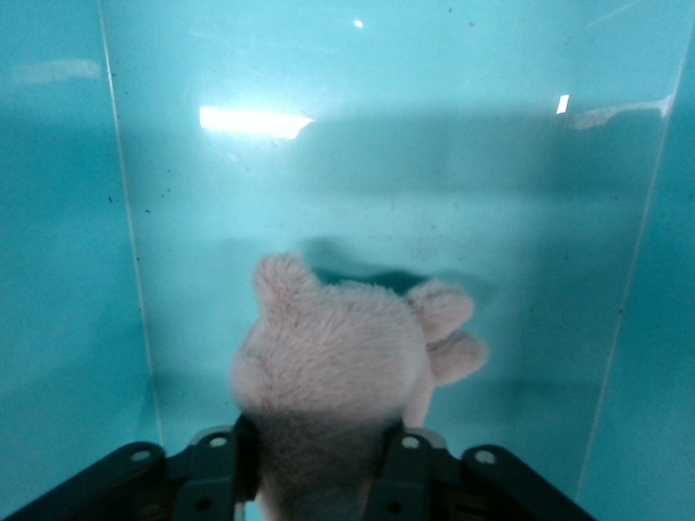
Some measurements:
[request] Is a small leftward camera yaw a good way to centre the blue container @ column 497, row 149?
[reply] no
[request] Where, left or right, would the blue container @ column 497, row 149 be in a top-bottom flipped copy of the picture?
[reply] right
